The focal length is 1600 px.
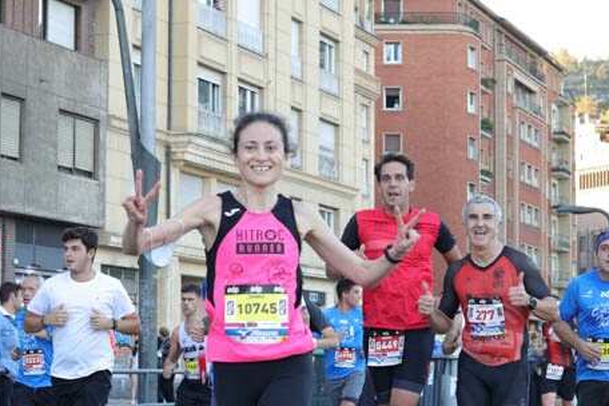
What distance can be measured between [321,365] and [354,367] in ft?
17.4

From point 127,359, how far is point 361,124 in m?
27.3

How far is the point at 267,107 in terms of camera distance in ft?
151

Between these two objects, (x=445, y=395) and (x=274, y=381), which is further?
(x=445, y=395)

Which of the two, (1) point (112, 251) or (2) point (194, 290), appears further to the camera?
(1) point (112, 251)

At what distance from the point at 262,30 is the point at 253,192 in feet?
136

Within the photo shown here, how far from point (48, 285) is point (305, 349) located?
453 centimetres

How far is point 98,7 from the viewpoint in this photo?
38.3 meters

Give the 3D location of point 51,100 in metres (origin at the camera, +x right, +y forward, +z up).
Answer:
(-5.60, 35.48, 2.26)

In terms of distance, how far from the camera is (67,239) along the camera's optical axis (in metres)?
10.7

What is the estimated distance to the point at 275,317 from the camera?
6.06 m

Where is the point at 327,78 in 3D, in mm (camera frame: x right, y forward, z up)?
(756, 52287, 4052)

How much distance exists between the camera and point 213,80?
145ft

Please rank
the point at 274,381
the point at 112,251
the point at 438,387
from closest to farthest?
the point at 274,381, the point at 438,387, the point at 112,251

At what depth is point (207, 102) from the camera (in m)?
43.9

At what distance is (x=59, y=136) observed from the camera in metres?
36.0

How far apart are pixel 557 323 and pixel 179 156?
107 feet

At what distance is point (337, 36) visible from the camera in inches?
2092

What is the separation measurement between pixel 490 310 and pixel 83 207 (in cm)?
2827

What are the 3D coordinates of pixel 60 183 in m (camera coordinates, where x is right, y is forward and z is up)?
(-5.48, 35.93, 0.44)

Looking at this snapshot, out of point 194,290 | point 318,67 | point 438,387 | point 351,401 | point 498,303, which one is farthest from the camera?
point 318,67

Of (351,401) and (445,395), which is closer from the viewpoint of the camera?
(351,401)

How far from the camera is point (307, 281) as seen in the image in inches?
2053
